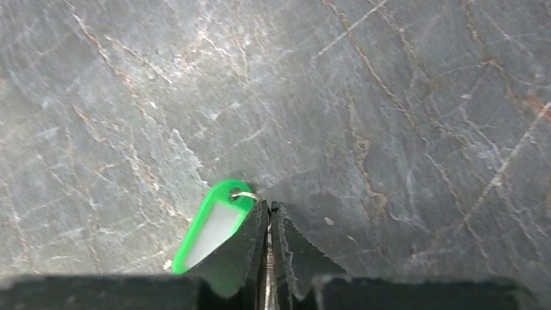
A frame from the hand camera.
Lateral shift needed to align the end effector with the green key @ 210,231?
Left by 2.6 centimeters.

